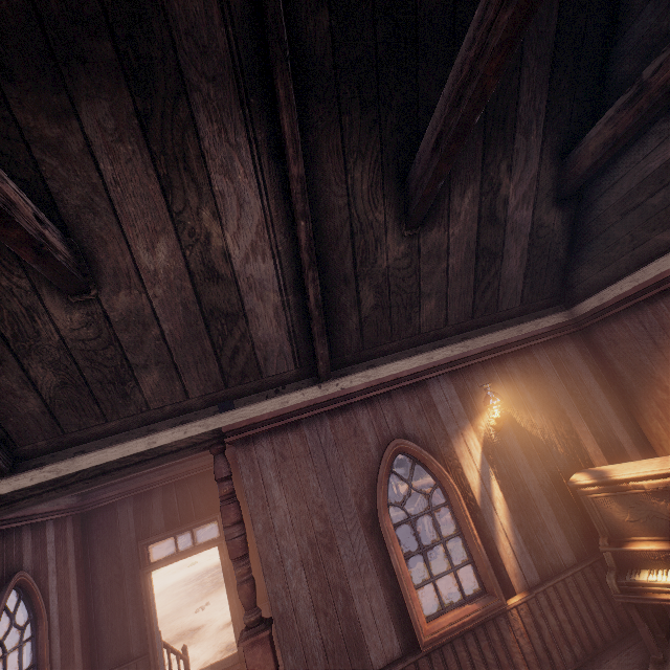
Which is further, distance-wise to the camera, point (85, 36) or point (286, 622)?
point (286, 622)

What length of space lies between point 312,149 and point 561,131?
366 centimetres

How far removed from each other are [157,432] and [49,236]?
2.50 meters

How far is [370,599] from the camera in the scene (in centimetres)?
399

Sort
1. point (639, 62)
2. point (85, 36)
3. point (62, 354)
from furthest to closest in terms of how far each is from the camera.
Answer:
point (639, 62) → point (62, 354) → point (85, 36)

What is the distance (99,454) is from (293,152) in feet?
13.8

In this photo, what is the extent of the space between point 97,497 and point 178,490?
5.34ft

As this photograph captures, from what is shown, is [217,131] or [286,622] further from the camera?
[286,622]

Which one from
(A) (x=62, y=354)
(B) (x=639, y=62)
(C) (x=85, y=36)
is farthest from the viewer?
(B) (x=639, y=62)

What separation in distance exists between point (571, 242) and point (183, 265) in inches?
236

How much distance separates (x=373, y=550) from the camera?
418 centimetres

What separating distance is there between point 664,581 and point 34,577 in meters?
8.84

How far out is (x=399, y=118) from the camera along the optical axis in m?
3.96

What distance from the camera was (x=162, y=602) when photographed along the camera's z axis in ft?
56.8

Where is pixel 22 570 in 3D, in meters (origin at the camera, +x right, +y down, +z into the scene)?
(-5.04, 3.79, 5.40)

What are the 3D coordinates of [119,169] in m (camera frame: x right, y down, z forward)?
(-2.12, -1.64, 3.30)

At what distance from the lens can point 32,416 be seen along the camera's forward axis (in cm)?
393

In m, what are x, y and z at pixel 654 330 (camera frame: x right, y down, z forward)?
(4.57, -0.07, 4.79)

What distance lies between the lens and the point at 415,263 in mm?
4785

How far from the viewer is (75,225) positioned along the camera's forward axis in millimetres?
3363

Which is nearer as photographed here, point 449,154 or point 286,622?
point 449,154

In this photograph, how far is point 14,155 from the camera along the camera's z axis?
9.91 feet

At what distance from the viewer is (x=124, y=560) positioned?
7.00 m
